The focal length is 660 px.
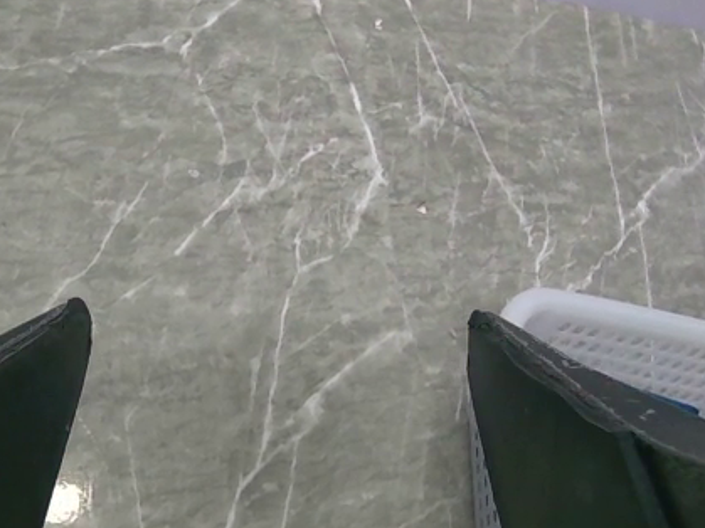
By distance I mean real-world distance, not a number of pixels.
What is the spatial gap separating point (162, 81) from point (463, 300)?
0.907ft

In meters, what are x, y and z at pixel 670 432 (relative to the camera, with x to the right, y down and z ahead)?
(0.039, 0.021, 0.084)

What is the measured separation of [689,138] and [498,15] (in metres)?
0.233

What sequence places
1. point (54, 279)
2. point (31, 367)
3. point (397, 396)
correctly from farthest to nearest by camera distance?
point (397, 396) → point (54, 279) → point (31, 367)

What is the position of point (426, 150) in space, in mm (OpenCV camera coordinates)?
(60, -94, 549)

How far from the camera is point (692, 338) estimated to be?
40.9 centimetres

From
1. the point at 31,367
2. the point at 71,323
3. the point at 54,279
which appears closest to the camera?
the point at 31,367

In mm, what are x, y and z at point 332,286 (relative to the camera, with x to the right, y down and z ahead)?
(-14, 15, 454)

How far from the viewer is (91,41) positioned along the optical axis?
1.551ft

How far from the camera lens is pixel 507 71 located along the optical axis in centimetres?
64.0

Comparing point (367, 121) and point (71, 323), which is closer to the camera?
point (71, 323)

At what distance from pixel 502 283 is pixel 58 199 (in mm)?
324

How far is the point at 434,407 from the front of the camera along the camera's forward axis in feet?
1.447

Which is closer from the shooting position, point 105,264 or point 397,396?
point 105,264

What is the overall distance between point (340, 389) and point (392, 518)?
0.269ft

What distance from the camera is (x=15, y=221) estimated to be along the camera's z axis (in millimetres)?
389

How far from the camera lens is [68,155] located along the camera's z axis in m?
0.423

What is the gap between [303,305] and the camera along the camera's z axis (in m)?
0.439

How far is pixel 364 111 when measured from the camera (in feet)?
1.782

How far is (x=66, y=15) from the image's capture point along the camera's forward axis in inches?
18.68

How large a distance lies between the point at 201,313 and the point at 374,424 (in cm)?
12.9

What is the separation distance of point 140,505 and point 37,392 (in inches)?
10.15

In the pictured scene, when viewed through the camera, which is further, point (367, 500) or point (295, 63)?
point (295, 63)
